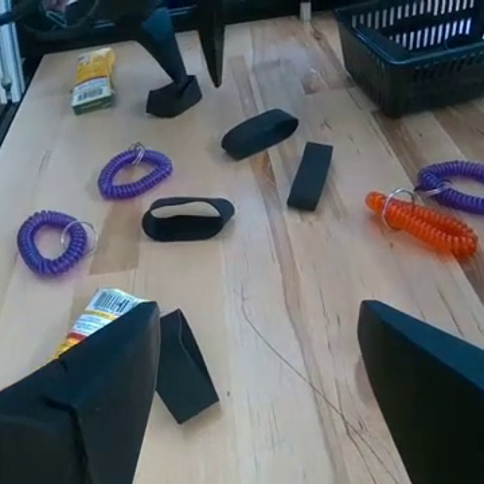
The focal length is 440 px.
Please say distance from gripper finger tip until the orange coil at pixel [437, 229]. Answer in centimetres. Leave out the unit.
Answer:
18.1
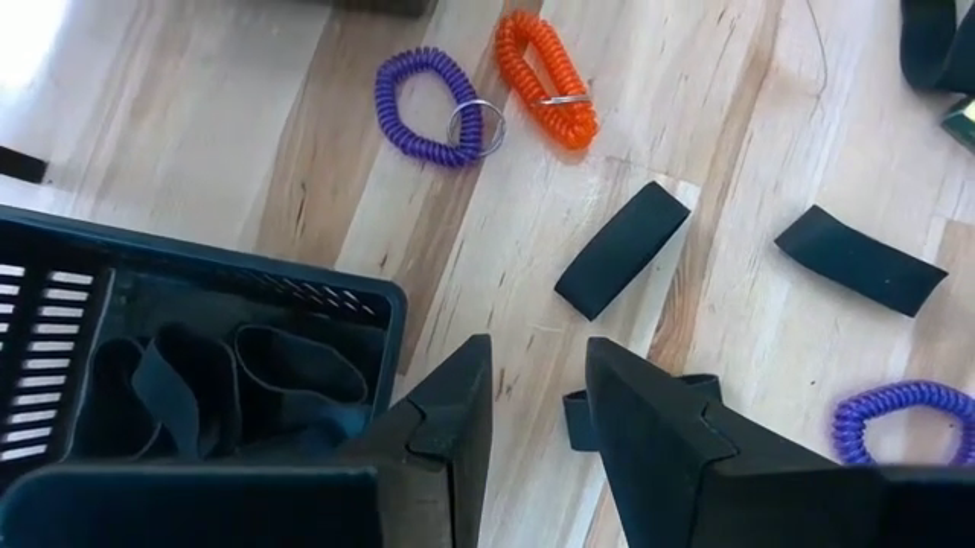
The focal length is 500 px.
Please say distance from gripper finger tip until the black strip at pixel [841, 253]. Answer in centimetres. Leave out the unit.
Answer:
13.9
